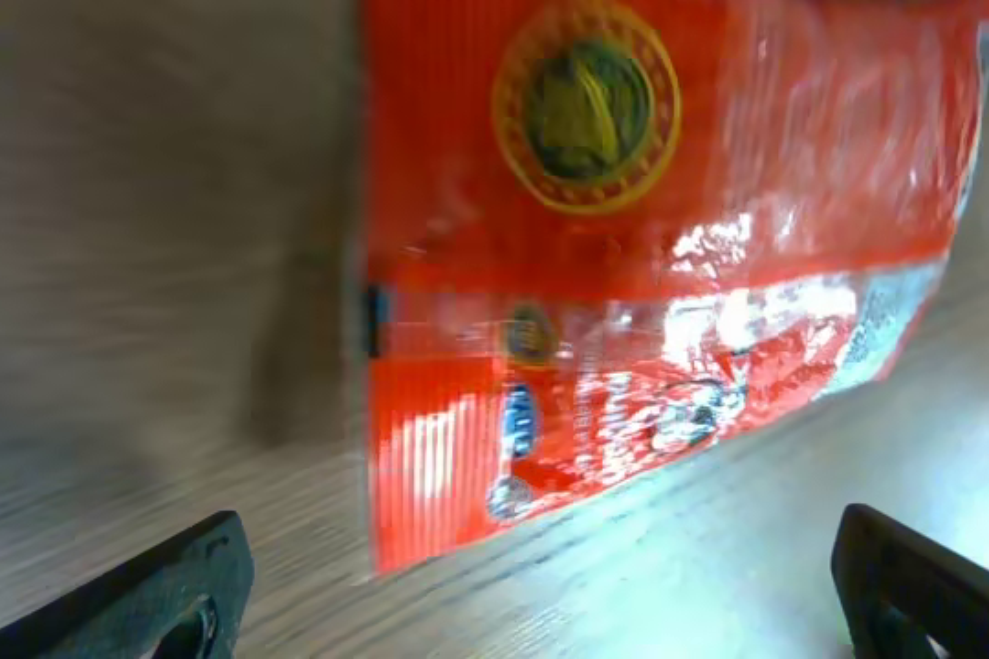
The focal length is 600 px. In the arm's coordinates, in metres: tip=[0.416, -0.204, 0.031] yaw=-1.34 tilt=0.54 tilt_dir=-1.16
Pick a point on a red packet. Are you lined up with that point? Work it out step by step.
Red packet: pixel (671, 257)
Where the gripper would land: (487, 478)
Offset right in the image ≈ 0.032 m
Offset up in the image ≈ 0.041 m
Image right, in the arm's axes = (cos(yaw), sin(yaw)) = (cos(-1.34), sin(-1.34)) = (0.229, -0.973)
Image up, in the arm's axes = (-sin(yaw), cos(yaw)) = (0.973, 0.229)
Move = offset right × image right + offset up × image up = 0.032 × (0.229, -0.973) + 0.041 × (0.973, 0.229) = (0.047, -0.022) m
New position = tip + move = (0.416, -0.204) + (0.047, -0.022) = (0.463, -0.226) m
Distance to move = √(0.047² + (-0.022)²) = 0.052 m
Lined up (within 0.02 m)? 0.052 ≥ 0.02, so no
